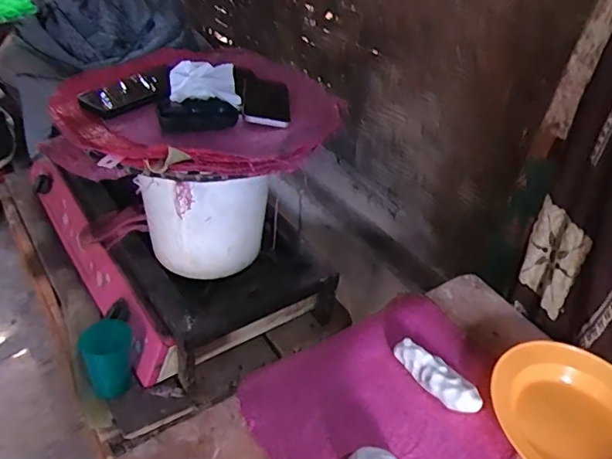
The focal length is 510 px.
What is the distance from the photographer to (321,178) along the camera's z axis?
1.249 metres

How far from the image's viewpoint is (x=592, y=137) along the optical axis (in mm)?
639

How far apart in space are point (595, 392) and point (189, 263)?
61.4cm

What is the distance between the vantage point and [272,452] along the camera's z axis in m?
0.573

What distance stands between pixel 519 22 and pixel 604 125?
298 mm

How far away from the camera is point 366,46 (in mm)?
1113

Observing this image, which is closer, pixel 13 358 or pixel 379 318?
pixel 379 318

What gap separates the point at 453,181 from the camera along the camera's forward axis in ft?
3.491

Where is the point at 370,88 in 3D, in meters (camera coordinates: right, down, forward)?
(0.145, -0.317, 1.151)

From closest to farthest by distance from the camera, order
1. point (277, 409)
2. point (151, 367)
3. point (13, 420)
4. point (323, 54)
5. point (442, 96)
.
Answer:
point (277, 409) → point (151, 367) → point (442, 96) → point (323, 54) → point (13, 420)

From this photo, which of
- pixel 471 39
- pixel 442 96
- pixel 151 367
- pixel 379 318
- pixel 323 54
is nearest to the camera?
pixel 379 318

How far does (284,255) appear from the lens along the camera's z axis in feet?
3.066

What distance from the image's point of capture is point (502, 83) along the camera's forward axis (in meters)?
0.902

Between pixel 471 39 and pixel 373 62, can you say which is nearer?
pixel 471 39

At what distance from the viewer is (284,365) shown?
684 millimetres

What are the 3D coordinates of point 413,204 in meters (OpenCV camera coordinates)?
(0.244, -0.057, 1.169)

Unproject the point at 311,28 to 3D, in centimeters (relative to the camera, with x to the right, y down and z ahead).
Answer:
(1.4, -48.4, 123.6)

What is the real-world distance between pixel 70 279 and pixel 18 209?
1.131ft

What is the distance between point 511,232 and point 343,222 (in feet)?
1.330

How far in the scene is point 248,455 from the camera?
567 millimetres

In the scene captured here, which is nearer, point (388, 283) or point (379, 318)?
point (379, 318)

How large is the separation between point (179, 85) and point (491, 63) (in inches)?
21.31

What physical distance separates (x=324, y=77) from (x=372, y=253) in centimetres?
48.2
